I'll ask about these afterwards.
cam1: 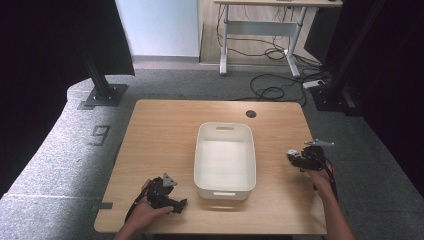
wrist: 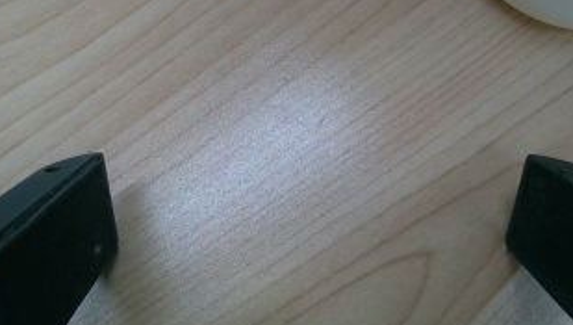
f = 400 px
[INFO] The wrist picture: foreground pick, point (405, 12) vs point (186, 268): point (186, 268)
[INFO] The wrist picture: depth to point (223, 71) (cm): 11
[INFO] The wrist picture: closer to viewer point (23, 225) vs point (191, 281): point (23, 225)
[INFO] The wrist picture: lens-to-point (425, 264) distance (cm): 10
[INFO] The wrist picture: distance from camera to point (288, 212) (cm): 10
